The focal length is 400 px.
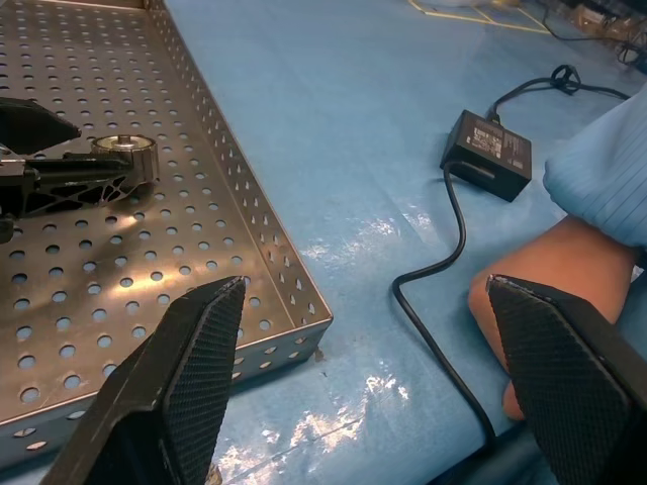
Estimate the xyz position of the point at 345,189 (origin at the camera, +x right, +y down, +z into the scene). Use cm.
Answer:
(2.2, -4.5, 32.6)

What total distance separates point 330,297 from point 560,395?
0.181 meters

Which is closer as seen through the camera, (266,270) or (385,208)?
(266,270)

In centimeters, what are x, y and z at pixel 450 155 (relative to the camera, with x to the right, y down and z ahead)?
(12.3, -8.3, 36.8)

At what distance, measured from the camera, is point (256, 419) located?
195mm

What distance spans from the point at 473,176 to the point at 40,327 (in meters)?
0.350

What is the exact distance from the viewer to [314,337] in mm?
202

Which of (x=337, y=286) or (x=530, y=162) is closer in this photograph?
(x=337, y=286)

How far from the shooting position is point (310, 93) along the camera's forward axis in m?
0.412

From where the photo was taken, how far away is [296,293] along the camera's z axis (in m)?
0.219

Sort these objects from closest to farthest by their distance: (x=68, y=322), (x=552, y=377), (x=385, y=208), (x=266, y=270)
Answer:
(x=552, y=377) < (x=68, y=322) < (x=266, y=270) < (x=385, y=208)

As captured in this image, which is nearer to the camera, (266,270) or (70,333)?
(70,333)

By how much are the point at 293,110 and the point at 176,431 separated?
1.168 ft

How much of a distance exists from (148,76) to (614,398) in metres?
0.365

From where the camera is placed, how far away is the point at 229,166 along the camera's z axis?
273 millimetres

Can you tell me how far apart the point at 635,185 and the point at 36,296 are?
1.058 ft

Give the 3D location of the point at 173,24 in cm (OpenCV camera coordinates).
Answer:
(-12.5, -19.0, 34.0)

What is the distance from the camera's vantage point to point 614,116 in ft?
0.791

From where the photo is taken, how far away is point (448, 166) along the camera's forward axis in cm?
36.3

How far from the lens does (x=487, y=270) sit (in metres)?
0.265

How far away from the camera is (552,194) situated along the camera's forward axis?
26.2cm

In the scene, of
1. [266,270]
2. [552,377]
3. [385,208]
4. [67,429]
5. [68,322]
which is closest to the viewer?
[552,377]

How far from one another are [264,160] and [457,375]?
8.28 inches
